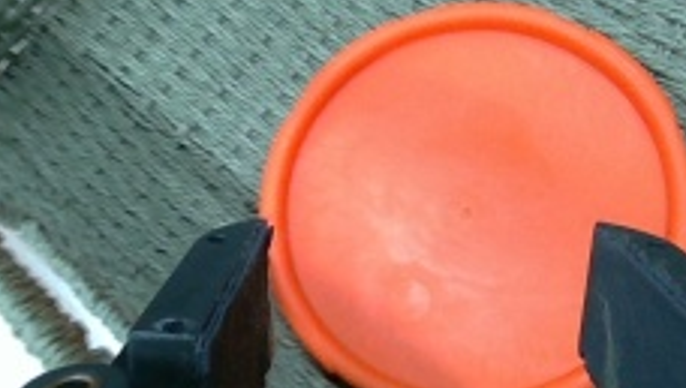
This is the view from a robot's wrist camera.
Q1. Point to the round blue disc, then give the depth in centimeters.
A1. not in the image

